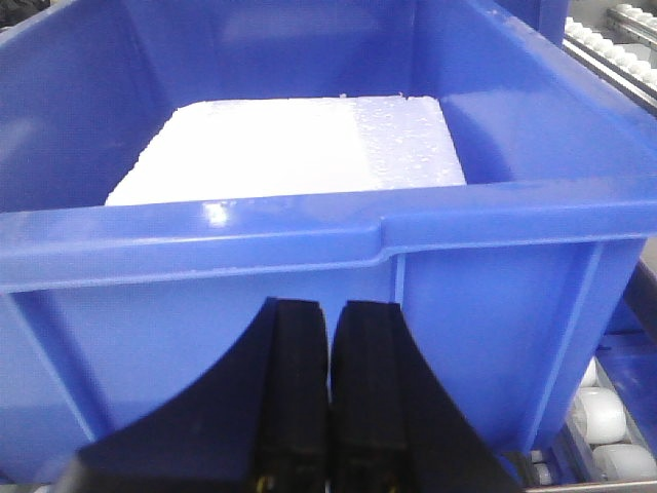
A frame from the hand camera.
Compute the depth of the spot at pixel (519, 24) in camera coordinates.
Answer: Around 32.4 centimetres.
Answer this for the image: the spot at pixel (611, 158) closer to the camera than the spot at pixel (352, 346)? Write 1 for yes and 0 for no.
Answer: 0
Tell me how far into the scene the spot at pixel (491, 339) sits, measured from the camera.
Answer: Around 22.0 centimetres.
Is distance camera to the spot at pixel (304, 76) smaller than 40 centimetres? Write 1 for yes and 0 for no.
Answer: 0
